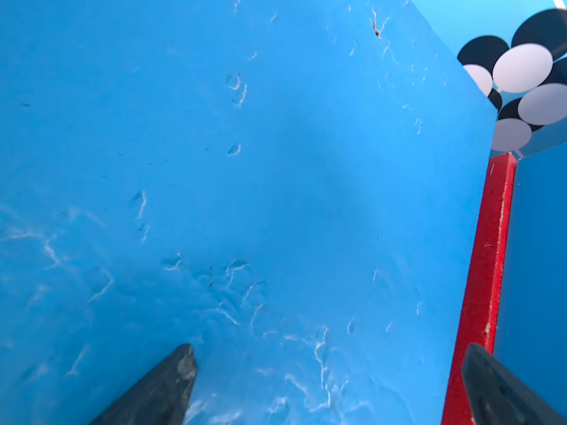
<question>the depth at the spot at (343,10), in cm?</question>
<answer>18.3</answer>
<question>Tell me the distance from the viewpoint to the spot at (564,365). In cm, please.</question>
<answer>13.1</answer>
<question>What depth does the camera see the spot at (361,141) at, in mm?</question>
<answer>167</answer>
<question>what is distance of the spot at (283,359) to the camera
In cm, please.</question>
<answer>12.5</answer>
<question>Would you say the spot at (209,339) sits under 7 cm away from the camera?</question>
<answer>Nope</answer>
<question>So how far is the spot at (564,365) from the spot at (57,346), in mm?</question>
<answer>227</answer>
